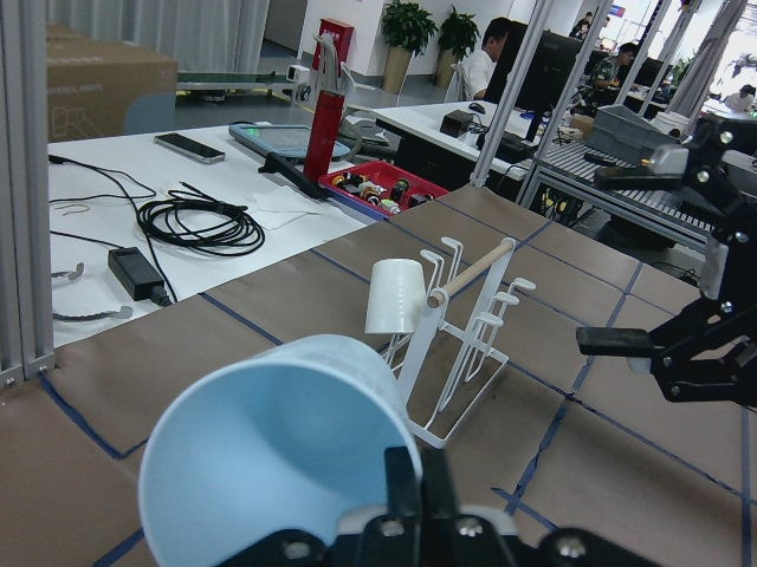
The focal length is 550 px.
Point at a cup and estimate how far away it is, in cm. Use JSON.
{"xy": [398, 288], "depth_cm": 61.0}
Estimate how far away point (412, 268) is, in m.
0.624
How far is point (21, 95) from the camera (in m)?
0.416
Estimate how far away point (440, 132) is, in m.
2.206
